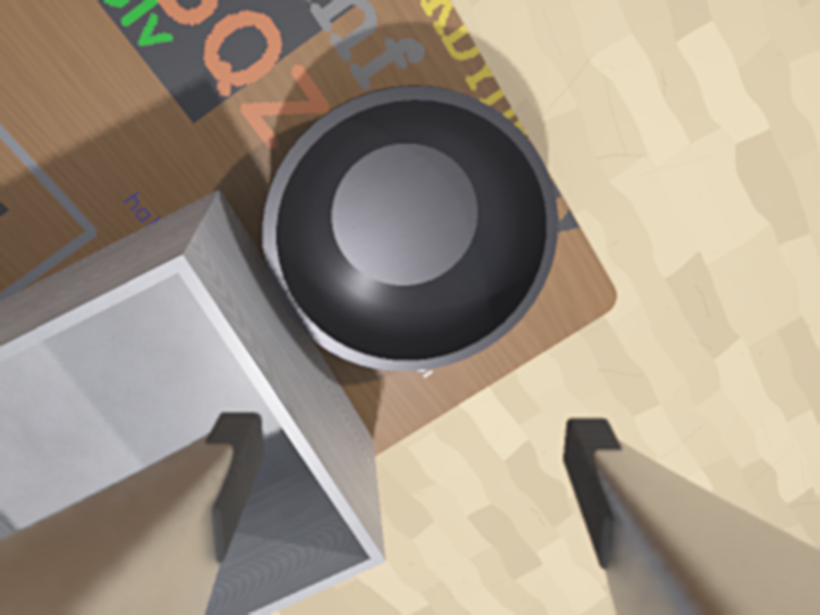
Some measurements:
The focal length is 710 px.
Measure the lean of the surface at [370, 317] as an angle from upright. roughly 44°
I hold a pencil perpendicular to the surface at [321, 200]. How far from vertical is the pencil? roughly 32°
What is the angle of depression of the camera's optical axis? roughly 66°
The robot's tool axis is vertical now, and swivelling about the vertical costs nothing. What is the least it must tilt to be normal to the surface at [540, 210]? roughly 79°
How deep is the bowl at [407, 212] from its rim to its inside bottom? roughly 0.03 m
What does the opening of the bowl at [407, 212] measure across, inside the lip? roughly 0.10 m
